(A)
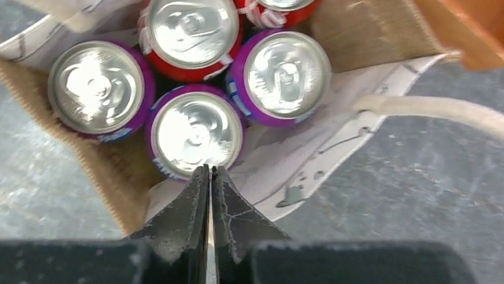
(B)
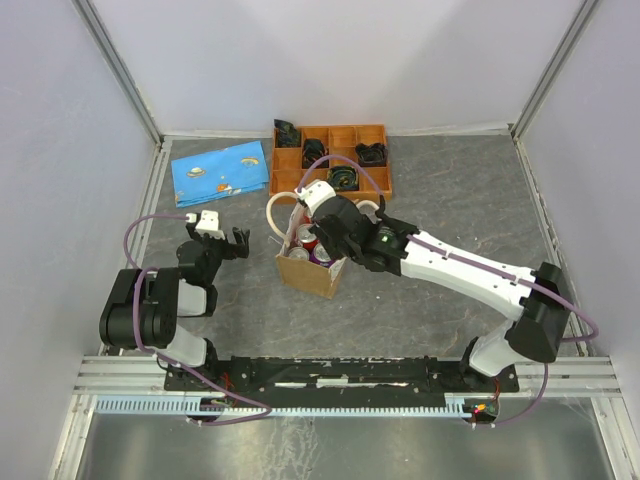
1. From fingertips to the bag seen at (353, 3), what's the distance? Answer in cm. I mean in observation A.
Approximately 14.5 centimeters.
